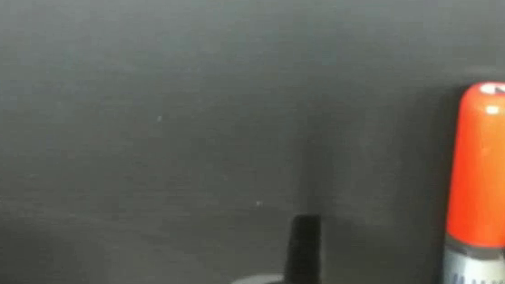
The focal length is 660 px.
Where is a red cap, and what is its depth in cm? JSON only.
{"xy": [500, 113], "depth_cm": 14.9}
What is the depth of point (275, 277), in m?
0.176
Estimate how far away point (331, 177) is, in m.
0.169
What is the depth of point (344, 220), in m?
0.174
